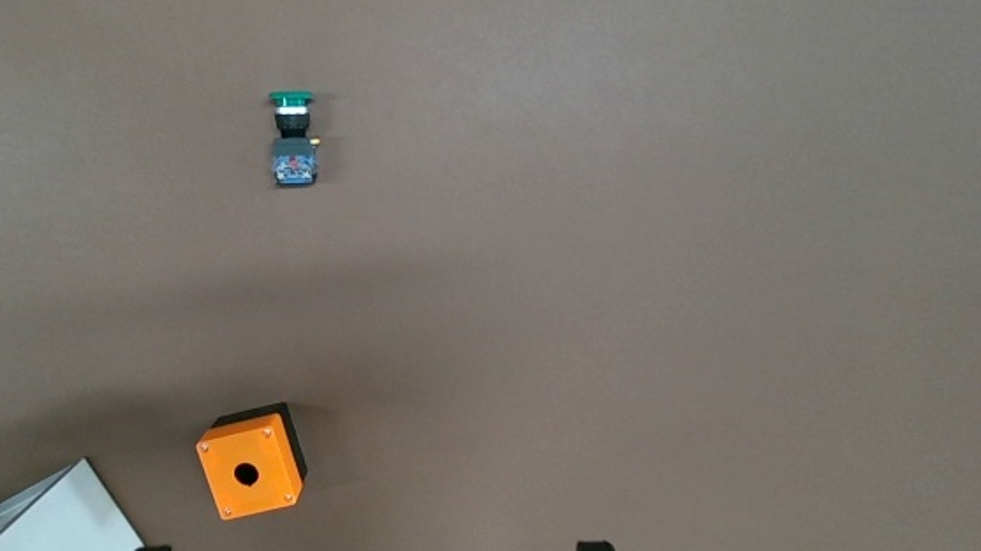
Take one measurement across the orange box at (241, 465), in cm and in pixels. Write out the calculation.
Real size ≈ 8.8 cm
Opposite edges: (206, 477), (300, 448)
Size in pixels = √((300 − 206)² + (477 − 448)²) = 98 px
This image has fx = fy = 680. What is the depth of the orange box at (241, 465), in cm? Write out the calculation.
Distance from the camera = focal length × real size ÷ size in pixels = 680 × 8.8 ÷ 98 = 61.1 cm
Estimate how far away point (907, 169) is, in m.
0.601
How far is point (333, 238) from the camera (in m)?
0.623
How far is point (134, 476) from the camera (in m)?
0.679
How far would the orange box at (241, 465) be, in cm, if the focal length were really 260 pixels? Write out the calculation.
Distance from the camera = focal length × real size ÷ size in pixels = 260 × 8.8 ÷ 98 = 23.3 cm
